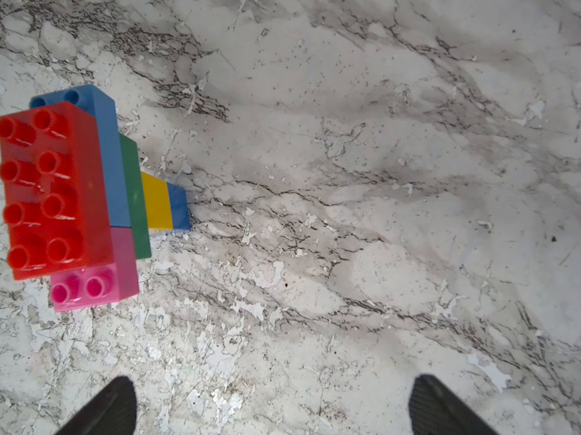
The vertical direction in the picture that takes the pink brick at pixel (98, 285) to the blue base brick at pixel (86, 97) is up.
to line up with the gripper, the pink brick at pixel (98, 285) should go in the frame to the right.
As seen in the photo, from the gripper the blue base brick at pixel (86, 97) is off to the left.
